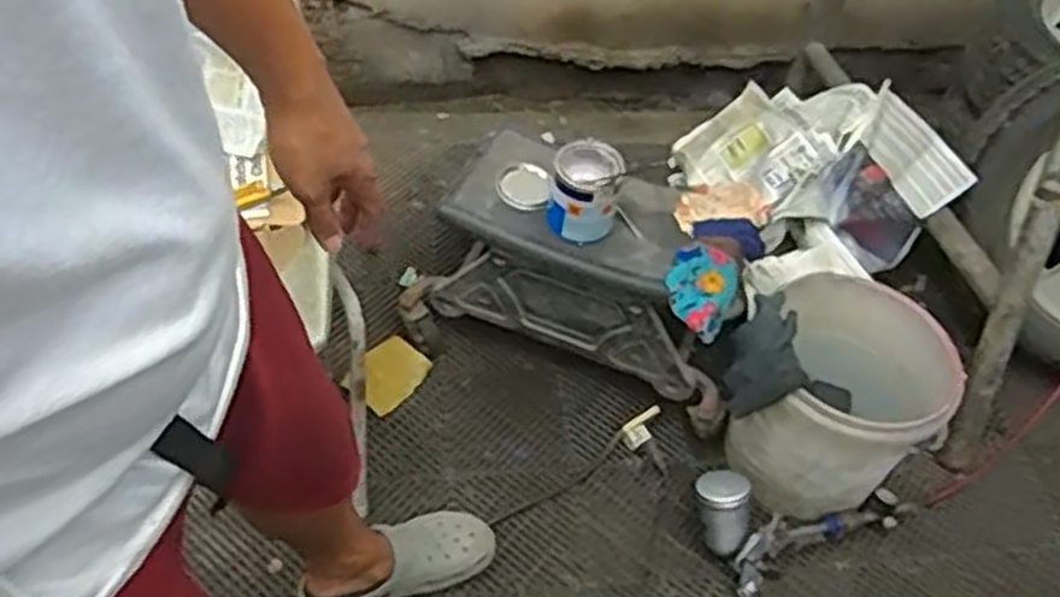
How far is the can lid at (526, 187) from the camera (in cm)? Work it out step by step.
Edge pixels: (495, 187), (550, 186)
Actual size ≈ 8.8 cm
Apparent size = √((550 − 495)² + (187 − 186)²) = 55 px
Focal length ≈ 920 px
Depth = focal length × actual size / apparent size = 920 × 8.8 / 55 = 147.2 cm
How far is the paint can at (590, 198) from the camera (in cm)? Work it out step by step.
Edge pixels: (594, 139), (572, 243)
Actual size ≈ 16.3 cm
Apparent size = √((594 − 572)² + (243 − 139)²) = 106 px
Depth = focal length × actual size / apparent size = 920 × 16.3 / 106 = 141.5 cm
